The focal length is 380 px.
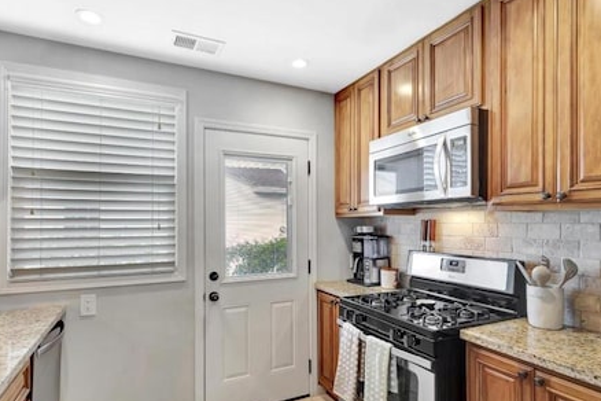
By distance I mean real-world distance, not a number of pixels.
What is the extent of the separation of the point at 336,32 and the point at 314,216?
4.52 feet

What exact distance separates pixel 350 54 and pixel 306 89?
672 mm

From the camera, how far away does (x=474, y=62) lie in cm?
199

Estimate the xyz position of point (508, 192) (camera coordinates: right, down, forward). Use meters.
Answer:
(0.99, -0.03, 1.80)

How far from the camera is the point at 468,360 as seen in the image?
1.66 meters

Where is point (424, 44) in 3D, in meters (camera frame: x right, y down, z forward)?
(0.74, -0.91, 2.32)

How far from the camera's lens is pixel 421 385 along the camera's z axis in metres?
1.70

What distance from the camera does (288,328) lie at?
2.93 meters

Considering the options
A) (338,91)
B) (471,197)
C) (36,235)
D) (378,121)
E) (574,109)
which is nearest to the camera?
(574,109)

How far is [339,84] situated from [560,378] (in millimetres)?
2439

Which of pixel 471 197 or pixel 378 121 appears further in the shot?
pixel 378 121

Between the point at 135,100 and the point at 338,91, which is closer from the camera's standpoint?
the point at 135,100

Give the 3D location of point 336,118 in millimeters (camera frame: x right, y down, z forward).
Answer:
(309, -677, 3257)

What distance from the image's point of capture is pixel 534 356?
53.9 inches

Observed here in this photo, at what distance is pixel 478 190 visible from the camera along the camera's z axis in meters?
1.89

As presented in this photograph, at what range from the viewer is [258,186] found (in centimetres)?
293

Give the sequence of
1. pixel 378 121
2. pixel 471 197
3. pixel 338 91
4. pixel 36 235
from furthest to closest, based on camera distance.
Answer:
pixel 338 91 > pixel 378 121 > pixel 36 235 > pixel 471 197

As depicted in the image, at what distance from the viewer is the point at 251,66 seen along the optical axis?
8.98ft

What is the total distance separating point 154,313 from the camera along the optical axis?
98.4 inches

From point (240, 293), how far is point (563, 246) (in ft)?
6.68

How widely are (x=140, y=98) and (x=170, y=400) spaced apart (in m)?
2.04

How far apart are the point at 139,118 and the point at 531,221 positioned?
8.05 ft

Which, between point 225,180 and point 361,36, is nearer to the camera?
point 361,36
